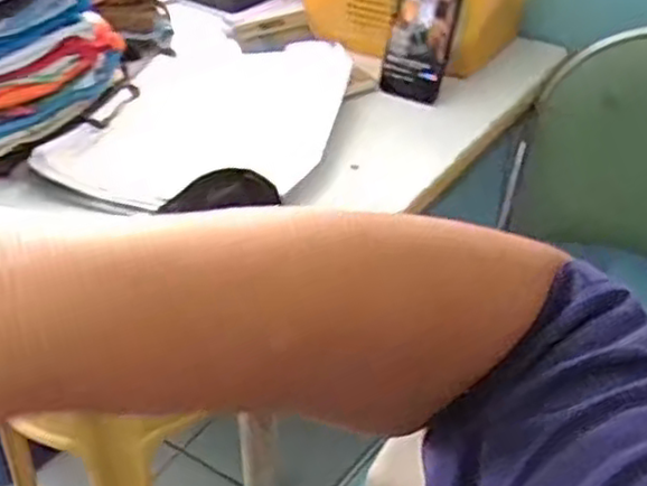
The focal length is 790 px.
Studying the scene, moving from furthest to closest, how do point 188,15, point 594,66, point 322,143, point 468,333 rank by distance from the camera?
1. point 188,15
2. point 594,66
3. point 322,143
4. point 468,333

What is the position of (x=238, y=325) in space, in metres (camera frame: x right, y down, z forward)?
(-0.022, 0.021, 0.204)

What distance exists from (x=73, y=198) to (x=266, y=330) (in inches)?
21.78

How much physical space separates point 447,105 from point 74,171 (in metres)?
0.401

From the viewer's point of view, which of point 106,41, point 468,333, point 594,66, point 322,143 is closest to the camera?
point 468,333

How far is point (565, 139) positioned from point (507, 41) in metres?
0.148

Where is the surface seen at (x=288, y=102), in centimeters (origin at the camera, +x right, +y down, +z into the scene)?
(-3.8, -14.9, 83.4)

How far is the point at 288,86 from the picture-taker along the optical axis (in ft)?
2.844

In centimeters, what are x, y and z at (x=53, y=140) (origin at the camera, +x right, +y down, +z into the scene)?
(-27.3, -10.3, 79.3)

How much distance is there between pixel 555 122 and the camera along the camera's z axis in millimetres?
1022

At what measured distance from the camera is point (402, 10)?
86.7 cm

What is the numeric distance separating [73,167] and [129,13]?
310mm

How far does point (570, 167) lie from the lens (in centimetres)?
103.7

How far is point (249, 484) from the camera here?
707mm

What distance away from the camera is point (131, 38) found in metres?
0.956

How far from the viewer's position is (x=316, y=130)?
0.763m

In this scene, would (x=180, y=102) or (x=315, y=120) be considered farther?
(x=180, y=102)

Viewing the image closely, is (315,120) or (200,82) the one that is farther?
(200,82)

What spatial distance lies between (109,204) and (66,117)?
159mm

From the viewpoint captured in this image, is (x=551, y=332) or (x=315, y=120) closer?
(x=551, y=332)

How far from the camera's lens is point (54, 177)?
2.368 ft

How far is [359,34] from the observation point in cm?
98.2

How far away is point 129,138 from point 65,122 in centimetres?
7.1
